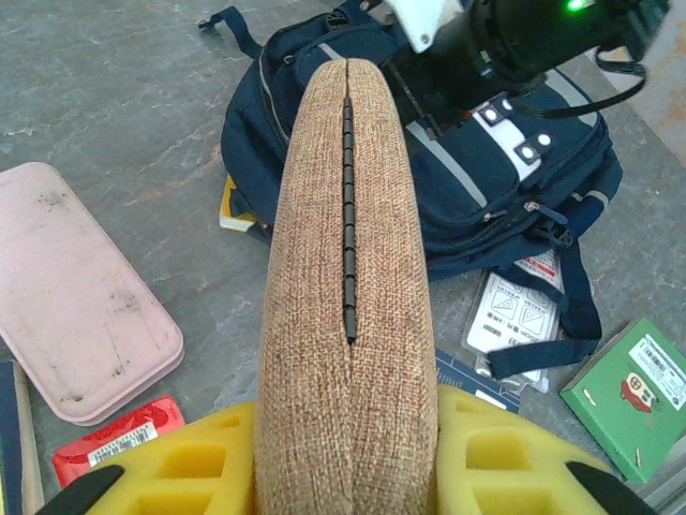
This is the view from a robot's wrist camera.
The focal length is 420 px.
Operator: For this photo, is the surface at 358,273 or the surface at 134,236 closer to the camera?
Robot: The surface at 358,273, by the look of it.
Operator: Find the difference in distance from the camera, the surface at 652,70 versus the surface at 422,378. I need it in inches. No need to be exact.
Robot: I'd say 23 inches.
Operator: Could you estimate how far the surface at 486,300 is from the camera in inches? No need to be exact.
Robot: The camera is 16 inches from the surface at 486,300.
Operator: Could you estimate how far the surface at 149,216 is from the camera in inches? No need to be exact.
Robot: 15 inches.
